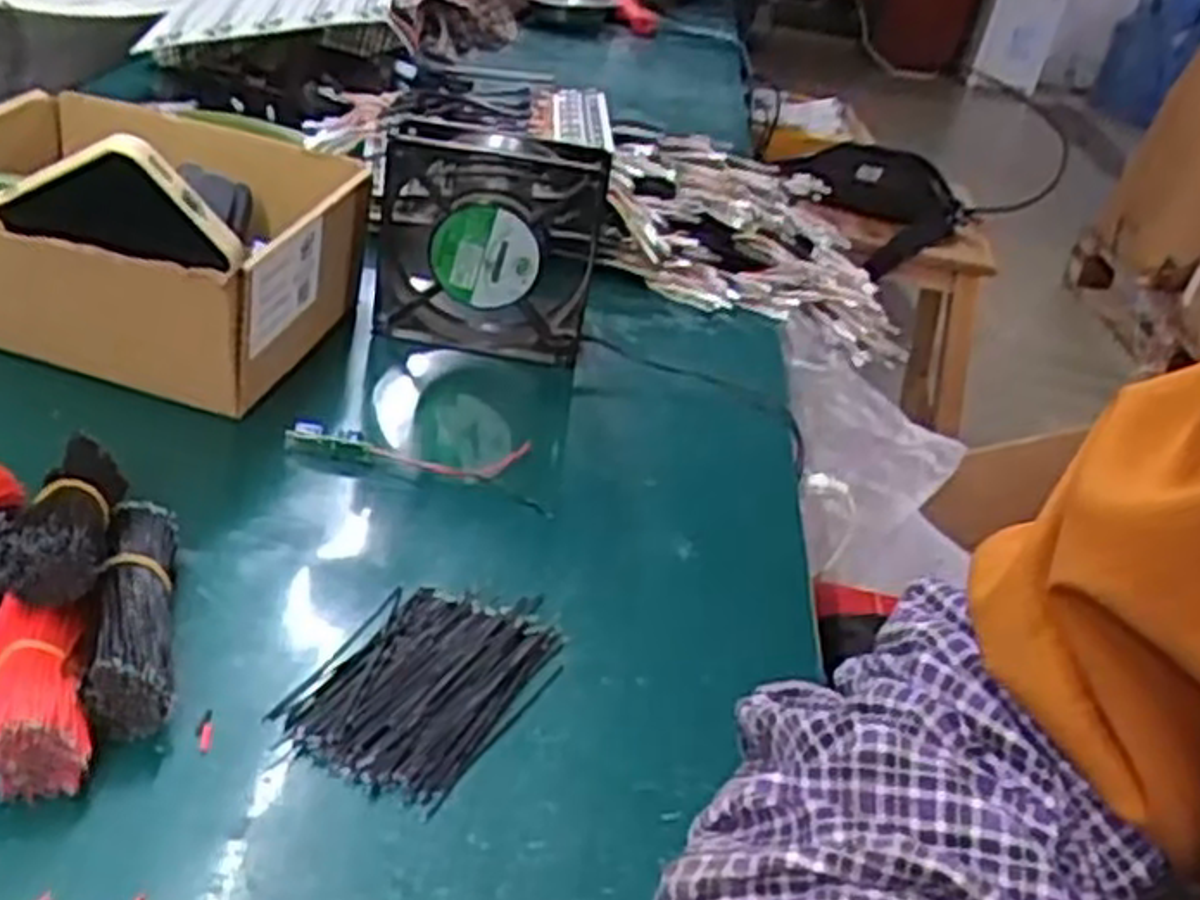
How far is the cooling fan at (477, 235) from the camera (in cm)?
66.8
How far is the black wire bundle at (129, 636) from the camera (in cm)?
44.2
